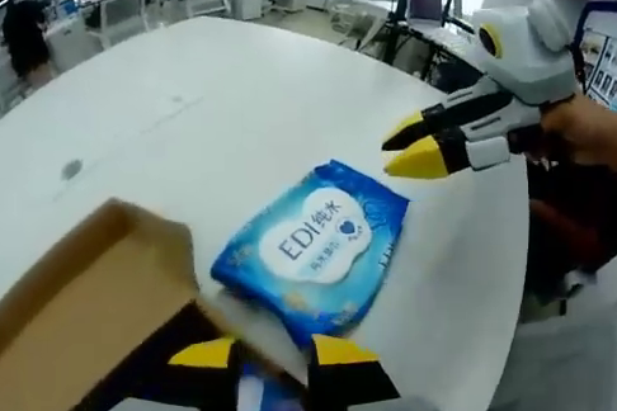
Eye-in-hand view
**How far is the open brown cardboard shoe box from me, looking through this camera (mm)? Roughly is fine. Leave out the unit.**
168

**What's the white label's width (mm)? Roughly is fine. Leave out the unit.**
61

